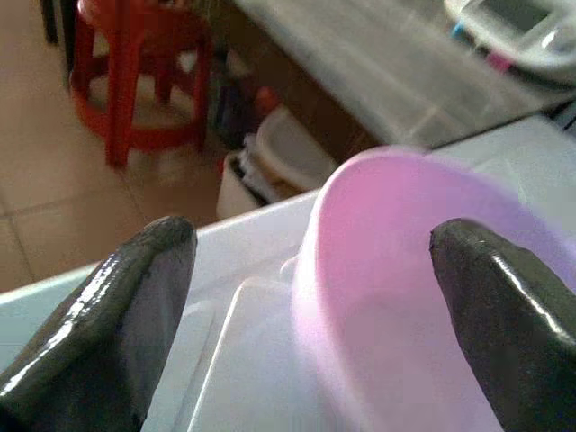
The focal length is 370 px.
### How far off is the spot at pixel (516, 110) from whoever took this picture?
17.6 inches.

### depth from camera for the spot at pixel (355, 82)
12.9 inches.

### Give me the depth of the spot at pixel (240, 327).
5.4 inches.

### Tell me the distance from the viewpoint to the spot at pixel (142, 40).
30.5 inches.

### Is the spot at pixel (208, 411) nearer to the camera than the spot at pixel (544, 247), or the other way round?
The spot at pixel (208, 411).

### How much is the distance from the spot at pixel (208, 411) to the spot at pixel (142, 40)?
33.0 inches.

